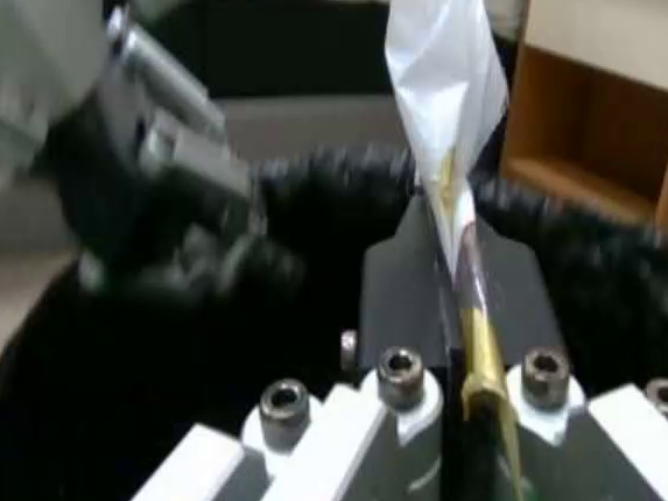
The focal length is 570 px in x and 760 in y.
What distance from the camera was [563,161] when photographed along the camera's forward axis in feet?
4.329

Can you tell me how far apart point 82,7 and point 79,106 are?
2.1 centimetres

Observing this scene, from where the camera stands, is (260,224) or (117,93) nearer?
(117,93)

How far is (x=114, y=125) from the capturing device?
172 millimetres

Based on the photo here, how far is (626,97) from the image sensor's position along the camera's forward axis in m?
1.250

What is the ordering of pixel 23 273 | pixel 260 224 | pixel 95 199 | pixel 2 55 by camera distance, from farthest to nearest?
pixel 23 273 > pixel 260 224 > pixel 95 199 > pixel 2 55

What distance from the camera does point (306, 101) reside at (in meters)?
0.988

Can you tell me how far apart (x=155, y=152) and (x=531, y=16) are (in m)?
1.131

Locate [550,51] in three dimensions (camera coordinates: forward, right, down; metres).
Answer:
(1.119, 0.442, -0.304)

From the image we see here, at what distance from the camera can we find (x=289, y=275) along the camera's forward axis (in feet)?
0.718

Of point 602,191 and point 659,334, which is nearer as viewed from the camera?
point 659,334

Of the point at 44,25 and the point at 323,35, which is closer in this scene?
the point at 44,25

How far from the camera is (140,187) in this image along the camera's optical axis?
0.178 m

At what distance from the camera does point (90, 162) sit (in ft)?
0.563

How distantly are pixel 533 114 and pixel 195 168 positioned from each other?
3.971 feet

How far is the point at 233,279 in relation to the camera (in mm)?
215

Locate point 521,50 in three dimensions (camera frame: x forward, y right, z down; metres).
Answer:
(1.193, 0.405, -0.324)

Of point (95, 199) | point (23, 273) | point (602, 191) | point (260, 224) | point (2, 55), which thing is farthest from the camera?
point (602, 191)

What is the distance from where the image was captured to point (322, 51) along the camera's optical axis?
1.002 m

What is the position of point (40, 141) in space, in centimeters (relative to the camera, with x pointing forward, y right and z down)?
(15.9, -7.7, -2.2)

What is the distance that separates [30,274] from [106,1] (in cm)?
76.9

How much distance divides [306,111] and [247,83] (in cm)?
10.4

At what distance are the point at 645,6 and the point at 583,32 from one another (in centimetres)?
12.8
